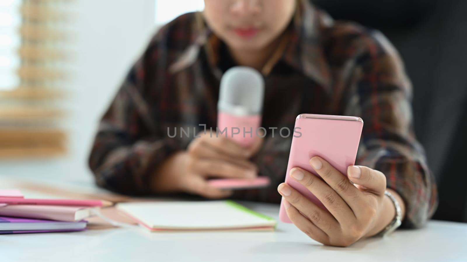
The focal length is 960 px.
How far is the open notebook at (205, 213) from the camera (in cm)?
130.0
